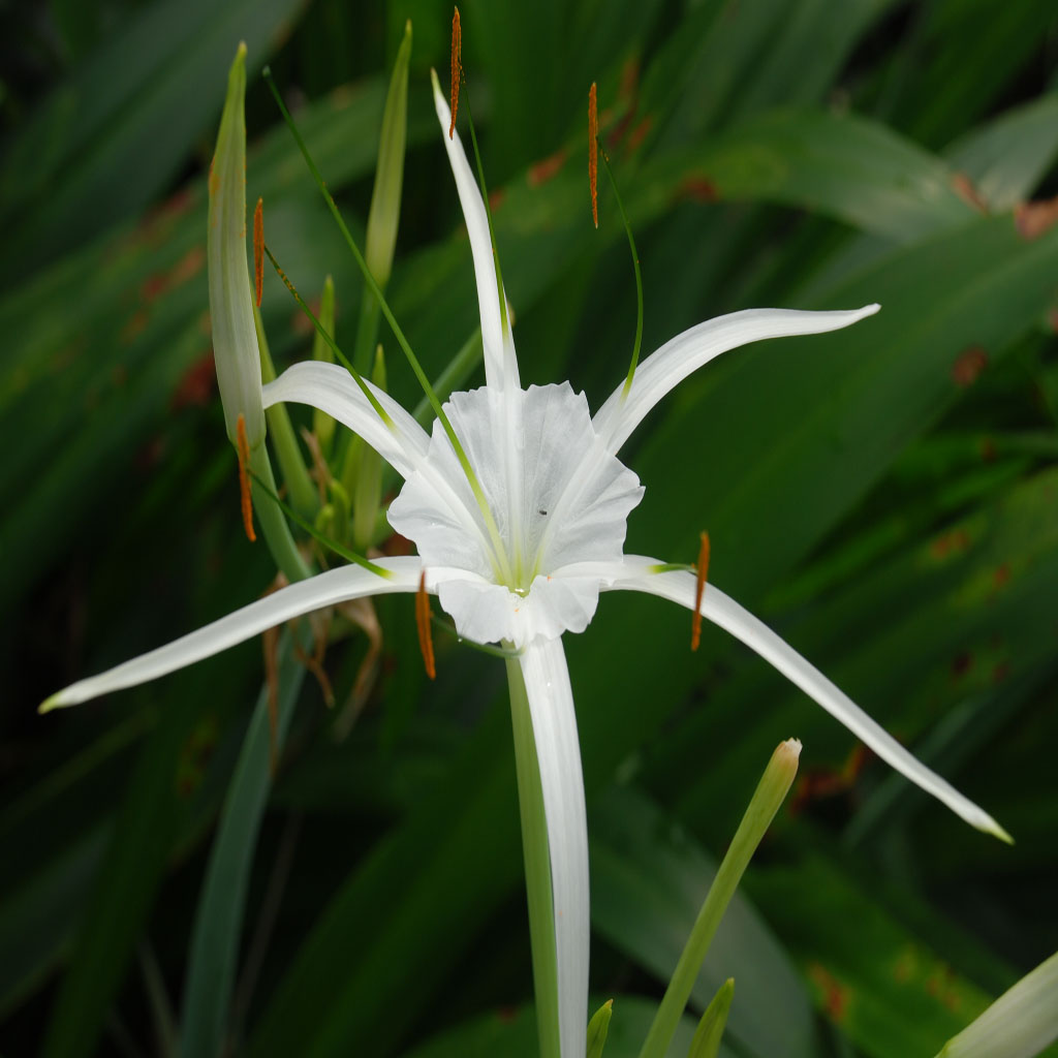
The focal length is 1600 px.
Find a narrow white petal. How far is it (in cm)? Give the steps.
Location: (796, 673)
Opposite edges: (583, 565), (1008, 835)
Apparent size = sqrt((1008 - 583)**2 + (835 - 565)**2) = 504 px
Real size ~ 7.3 cm
Depth = focal length * real size / apparent size = 1600 * 7.3 / 504 = 23.2 cm
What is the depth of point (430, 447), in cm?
26.4
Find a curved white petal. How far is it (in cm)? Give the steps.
Location: (253, 624)
Opposite edges: (40, 707), (453, 570)
Apparent size = sqrt((453 - 40)**2 + (707 - 570)**2) = 435 px
Real size ~ 6.1 cm
Depth = focal length * real size / apparent size = 1600 * 6.1 / 435 = 22.4 cm
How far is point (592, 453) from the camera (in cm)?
26.9
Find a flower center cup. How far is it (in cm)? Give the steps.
Location: (525, 509)
Opposite edges: (510, 641), (531, 386)
Apparent size = sqrt((531 - 510)**2 + (641 - 386)**2) = 256 px
Real size ~ 4.2 cm
Depth = focal length * real size / apparent size = 1600 * 4.2 / 256 = 26.2 cm
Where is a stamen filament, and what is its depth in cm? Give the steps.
Location: (393, 324)
Opposite edges: (261, 71), (507, 562)
Apparent size = sqrt((507 - 261)**2 + (562 - 71)**2) = 549 px
Real size ~ 9.0 cm
Depth = focal length * real size / apparent size = 1600 * 9.0 / 549 = 26.2 cm
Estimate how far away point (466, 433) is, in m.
0.270
